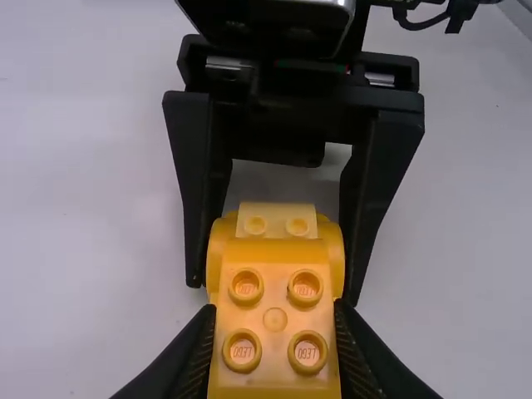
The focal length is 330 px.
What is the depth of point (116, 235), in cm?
16.7
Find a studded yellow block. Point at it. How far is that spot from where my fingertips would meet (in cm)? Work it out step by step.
Where the fingertips would meet: pixel (274, 320), depth ≈ 9.5 cm
Studded yellow block: pixel (274, 287), depth ≈ 9.0 cm
Ahead = object depth − fingertip depth = 9.0 − 9.5 = -0.5 cm
Right of the fingertips ≈ 0.0 cm
Down from the fingertips ≈ -1.1 cm
Distance = √(ahead² + right² + down²) = √((-0.5)² + 0.0² + (-1.1)²) = 1.2 cm
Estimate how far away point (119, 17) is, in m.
0.319
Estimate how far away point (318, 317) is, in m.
0.085
